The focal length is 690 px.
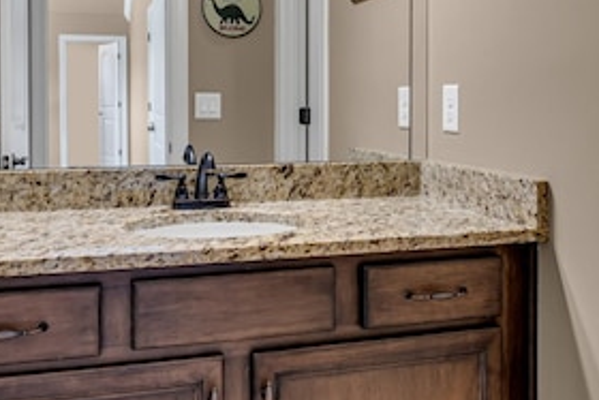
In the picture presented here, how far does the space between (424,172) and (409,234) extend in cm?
56

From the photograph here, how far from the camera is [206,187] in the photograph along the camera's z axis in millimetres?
1906

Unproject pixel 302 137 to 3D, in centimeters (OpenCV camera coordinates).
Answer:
(1, -19, 204)

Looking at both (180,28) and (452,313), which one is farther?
(180,28)

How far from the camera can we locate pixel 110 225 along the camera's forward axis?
5.36 ft

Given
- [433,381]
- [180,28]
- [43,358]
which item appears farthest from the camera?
[180,28]

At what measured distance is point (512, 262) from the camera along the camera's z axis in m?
1.60

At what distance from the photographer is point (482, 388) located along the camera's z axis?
161cm

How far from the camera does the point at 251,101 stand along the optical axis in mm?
2009

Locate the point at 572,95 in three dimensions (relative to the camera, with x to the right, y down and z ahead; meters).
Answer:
(0.57, -0.22, 1.44)

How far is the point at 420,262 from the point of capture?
5.01 feet

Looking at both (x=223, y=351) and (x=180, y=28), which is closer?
(x=223, y=351)

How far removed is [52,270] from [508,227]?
96cm

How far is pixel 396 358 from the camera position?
1.55 m

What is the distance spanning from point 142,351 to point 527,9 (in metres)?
1.11

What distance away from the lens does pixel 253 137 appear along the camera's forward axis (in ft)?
6.56

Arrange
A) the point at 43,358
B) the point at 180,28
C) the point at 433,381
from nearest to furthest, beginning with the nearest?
the point at 43,358, the point at 433,381, the point at 180,28

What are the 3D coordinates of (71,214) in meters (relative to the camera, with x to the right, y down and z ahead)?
(-0.58, 0.03, 1.77)

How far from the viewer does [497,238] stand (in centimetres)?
155

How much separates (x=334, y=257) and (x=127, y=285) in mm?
424

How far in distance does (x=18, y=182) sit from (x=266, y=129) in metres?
0.69

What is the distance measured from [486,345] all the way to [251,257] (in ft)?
1.92

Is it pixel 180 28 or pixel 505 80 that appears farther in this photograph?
pixel 180 28
